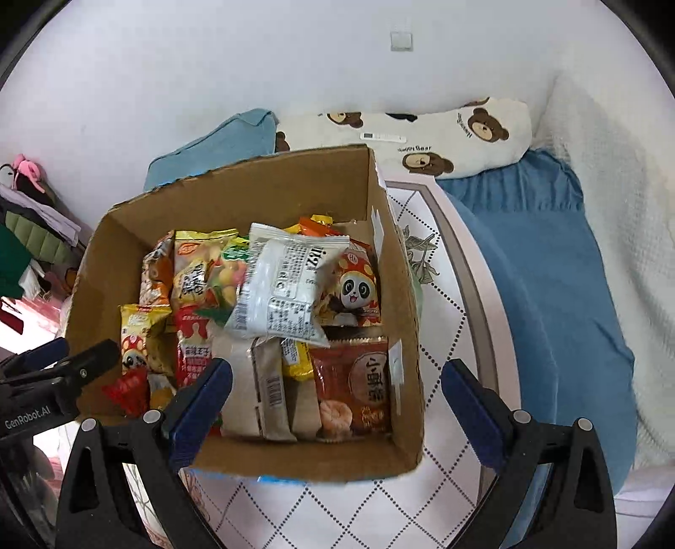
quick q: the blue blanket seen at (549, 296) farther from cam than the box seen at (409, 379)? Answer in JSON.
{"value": true}
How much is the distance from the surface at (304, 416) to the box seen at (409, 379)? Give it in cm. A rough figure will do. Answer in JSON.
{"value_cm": 11}
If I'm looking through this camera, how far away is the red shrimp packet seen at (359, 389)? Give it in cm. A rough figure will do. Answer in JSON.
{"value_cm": 20}
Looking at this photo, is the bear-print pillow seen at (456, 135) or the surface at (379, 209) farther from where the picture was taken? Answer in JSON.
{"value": "bear-print pillow seen at (456, 135)"}
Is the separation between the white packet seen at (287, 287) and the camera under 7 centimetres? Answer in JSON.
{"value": false}
